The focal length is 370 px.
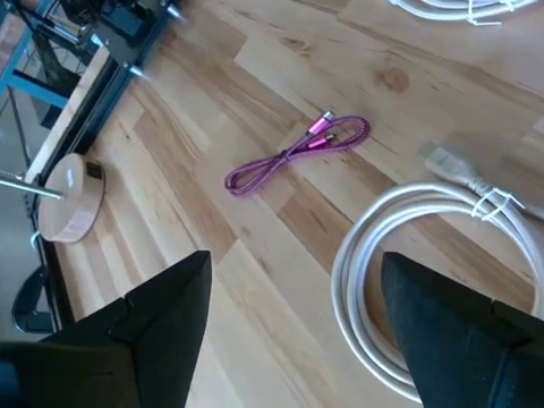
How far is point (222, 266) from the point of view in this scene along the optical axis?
366 millimetres

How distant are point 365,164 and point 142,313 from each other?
10.23 inches

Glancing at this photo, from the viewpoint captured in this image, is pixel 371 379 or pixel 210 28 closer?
pixel 371 379

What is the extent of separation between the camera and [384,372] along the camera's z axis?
238mm

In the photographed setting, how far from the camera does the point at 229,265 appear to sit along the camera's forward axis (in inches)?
14.24

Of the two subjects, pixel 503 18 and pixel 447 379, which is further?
pixel 503 18

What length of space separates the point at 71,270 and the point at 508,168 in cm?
56.8

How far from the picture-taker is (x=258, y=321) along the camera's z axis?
1.061 ft

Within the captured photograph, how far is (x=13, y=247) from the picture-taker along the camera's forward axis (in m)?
3.06

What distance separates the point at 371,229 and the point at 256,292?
0.409 ft

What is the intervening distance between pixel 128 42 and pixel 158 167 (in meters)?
0.23

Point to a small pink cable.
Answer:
(297, 153)

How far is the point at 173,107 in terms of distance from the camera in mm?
498

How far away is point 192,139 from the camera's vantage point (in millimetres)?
453

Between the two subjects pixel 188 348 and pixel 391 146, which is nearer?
pixel 188 348

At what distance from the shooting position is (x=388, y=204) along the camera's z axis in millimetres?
266

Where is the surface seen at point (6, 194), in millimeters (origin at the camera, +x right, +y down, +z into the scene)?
(-2586, -94, 3545)

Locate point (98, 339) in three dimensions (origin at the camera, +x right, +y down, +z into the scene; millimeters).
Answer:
(-27, 21, 57)

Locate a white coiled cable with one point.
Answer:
(528, 240)
